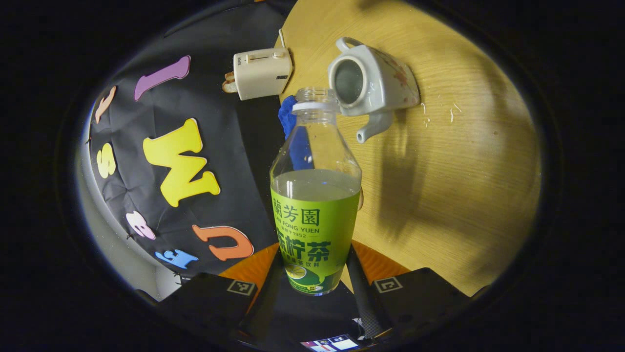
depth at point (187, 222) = 53 cm.
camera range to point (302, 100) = 9 cm.
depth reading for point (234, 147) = 50 cm.
